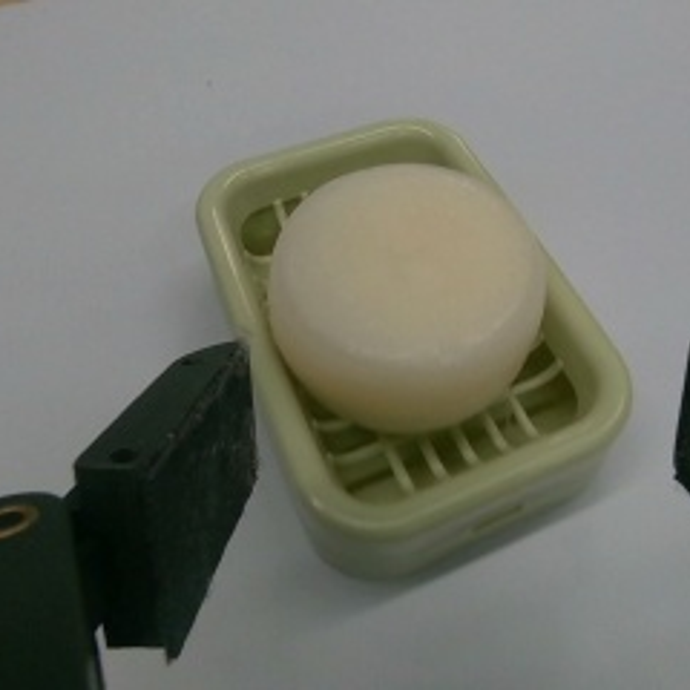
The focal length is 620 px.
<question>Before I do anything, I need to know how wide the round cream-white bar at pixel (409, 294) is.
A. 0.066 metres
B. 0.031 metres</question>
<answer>A</answer>
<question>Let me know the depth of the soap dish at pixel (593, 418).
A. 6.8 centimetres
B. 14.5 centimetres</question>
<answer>B</answer>
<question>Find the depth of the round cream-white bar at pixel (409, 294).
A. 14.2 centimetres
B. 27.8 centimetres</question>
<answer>A</answer>
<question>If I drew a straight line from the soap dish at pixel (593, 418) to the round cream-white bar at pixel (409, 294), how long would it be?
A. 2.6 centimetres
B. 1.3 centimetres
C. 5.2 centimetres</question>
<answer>C</answer>
